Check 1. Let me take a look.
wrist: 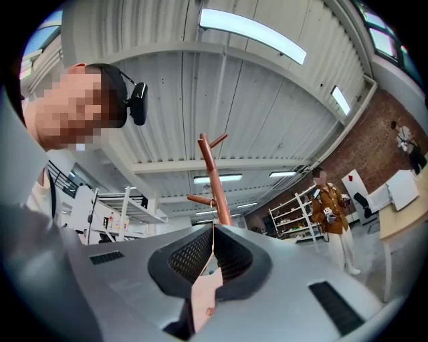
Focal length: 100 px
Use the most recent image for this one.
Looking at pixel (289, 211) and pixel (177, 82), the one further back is pixel (289, 211).
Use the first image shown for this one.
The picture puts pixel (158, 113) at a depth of 1.3 m.
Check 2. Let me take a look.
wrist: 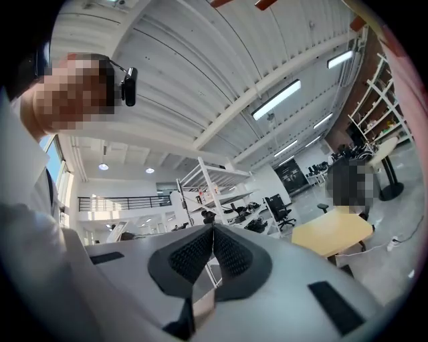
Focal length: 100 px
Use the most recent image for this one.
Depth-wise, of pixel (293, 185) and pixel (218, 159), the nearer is pixel (218, 159).
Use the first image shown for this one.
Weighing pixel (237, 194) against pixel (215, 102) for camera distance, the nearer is pixel (215, 102).
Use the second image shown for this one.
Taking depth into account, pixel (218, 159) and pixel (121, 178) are 5.7 m apart.
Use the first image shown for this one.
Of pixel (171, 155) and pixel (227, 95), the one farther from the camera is pixel (171, 155).
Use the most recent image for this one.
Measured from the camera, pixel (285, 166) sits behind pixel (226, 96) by 3.4 m.
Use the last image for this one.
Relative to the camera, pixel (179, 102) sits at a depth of 1.3 m.
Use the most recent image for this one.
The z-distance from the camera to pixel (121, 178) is 4.7 m.
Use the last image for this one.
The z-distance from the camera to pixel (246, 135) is 2.7 m.
